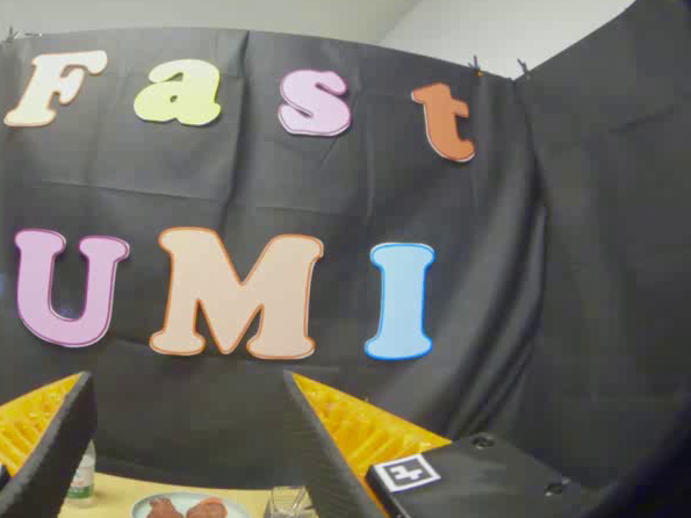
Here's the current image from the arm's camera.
| pixel 206,474 depth | 68.9 cm |
| pixel 67,100 observed depth | 69.0 cm |
| distance from camera to pixel 157,411 | 67.3 cm |
